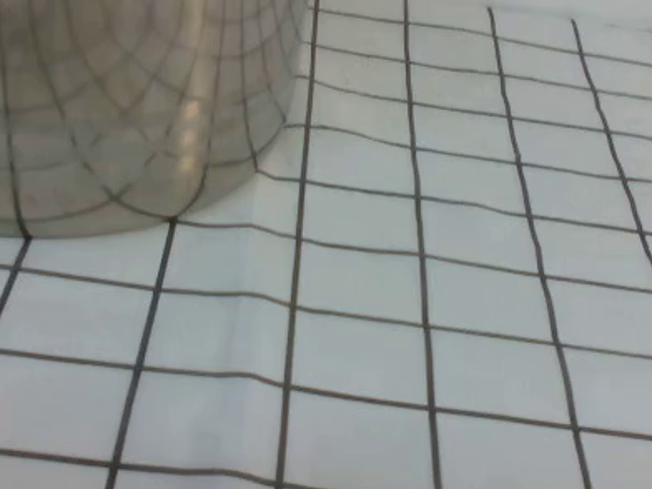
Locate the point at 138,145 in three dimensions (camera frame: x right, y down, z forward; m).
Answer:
(-0.064, -0.034, 0.348)

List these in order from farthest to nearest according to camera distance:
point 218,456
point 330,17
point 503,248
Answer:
1. point 330,17
2. point 503,248
3. point 218,456

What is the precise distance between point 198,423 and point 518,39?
0.309 m

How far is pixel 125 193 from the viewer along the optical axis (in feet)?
1.173

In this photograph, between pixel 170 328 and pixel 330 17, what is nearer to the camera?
pixel 170 328

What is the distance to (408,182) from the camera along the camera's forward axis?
1.379 feet

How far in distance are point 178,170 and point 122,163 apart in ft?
0.076

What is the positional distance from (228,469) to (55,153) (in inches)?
4.82

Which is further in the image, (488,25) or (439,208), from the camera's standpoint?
(488,25)

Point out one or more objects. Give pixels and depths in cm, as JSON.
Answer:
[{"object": "pot", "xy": [50, 60], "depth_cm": 31.4}]

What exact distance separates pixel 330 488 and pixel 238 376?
0.165ft

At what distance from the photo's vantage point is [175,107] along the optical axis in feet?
1.140

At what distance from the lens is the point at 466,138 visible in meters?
0.452

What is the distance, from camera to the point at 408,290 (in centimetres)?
36.7

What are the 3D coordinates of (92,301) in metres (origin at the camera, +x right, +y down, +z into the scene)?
(-0.078, 0.019, 0.336)

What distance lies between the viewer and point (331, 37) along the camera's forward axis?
1.647 ft

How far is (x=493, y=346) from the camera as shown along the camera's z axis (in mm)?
350

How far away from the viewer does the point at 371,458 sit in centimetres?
30.3
